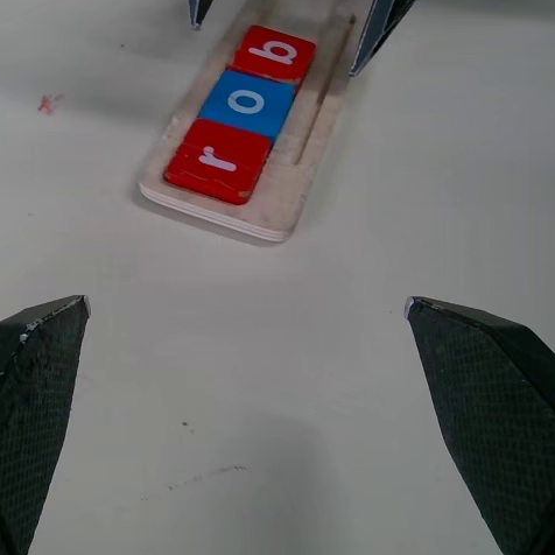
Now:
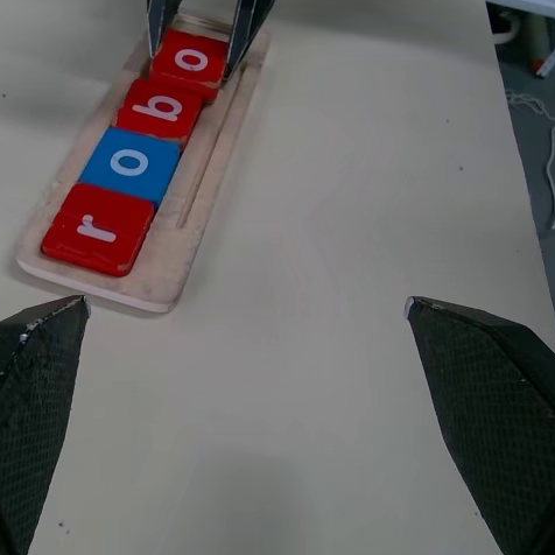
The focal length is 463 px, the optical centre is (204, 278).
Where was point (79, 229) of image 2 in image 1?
[201, 158]
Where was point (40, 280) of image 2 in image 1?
[159, 206]
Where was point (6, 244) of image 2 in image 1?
[130, 173]
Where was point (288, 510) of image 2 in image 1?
[407, 431]
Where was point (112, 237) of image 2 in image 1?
[232, 167]
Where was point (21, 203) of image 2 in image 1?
[143, 137]
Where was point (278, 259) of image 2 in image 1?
[392, 198]
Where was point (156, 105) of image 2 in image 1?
[272, 49]
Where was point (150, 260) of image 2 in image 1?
[267, 192]
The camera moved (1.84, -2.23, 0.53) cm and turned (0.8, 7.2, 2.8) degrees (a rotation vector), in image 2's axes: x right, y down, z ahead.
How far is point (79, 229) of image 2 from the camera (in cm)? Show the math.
Match in image 1: (201, 158)
Lens distortion: small
Corrected for the turn = (201, 158) rotated by (-0.8, -7.2, -2.8) degrees = (137, 165)
Parallax in y = 165 − 229 = -64 px
Pixels from centre = 165 − 278 = -113 px
Depth = (focal length × move down − pixels from centre × move ahead) ÷ parallax = (463 × (-2.23) − (-113) × 0.53) ÷ (-64) = (-1032.49 − (-59.89)) ÷ (-64) = -972.6 ÷ (-64) = 15.2 cm
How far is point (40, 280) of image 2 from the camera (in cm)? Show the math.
Match in image 1: (159, 206)
Lens distortion: small
Corrected for the turn = (159, 206) rotated by (-0.8, -7.2, -2.8) degrees = (96, 215)
Parallax in y = 215 − 280 = -65 px
Pixels from centre = 215 − 278 = -63 px
Depth = (focal length × move down − pixels from centre × move ahead) ÷ parallax = (463 × (-2.23) − (-63) × 0.53) ÷ (-65) = (-1032.49 − (-33.39)) ÷ (-65) = -999.1 ÷ (-65) = 15.4 cm
